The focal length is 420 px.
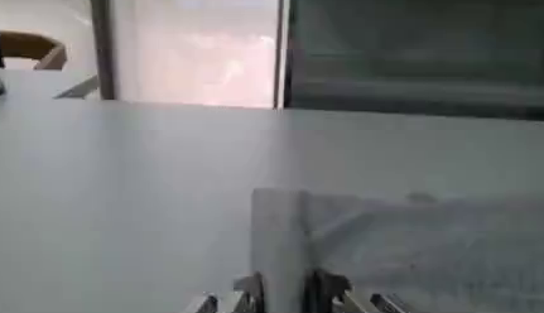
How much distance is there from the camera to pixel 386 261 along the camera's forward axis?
245mm

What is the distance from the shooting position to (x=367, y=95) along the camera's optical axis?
110.2 centimetres

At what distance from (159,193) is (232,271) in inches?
4.68

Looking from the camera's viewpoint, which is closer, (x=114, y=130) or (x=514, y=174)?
(x=514, y=174)

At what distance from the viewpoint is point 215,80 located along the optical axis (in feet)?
5.463

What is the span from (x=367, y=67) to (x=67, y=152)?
1.011m

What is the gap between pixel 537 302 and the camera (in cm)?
21.7

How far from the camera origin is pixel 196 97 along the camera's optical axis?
1.695 meters

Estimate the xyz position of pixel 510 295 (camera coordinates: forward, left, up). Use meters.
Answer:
(0.219, -0.128, -0.075)

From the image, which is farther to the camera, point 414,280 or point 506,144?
point 506,144

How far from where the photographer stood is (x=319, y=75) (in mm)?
1153

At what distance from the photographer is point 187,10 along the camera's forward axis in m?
1.590

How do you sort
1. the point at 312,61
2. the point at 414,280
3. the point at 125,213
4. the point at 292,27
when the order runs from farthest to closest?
the point at 312,61
the point at 292,27
the point at 125,213
the point at 414,280

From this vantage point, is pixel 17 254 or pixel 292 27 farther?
pixel 292 27

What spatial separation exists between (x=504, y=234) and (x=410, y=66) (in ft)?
3.637

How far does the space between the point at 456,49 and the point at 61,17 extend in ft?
4.775

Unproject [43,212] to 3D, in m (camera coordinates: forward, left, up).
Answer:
(0.296, 0.166, -0.041)

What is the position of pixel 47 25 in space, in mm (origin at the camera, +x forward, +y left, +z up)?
(1638, 877, 508)

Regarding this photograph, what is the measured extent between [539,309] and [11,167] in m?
0.408

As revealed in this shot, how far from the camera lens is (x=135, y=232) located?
276 millimetres

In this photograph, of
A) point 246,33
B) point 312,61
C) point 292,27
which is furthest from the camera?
point 246,33

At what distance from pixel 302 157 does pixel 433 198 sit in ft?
0.427

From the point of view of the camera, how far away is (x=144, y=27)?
162.1 centimetres
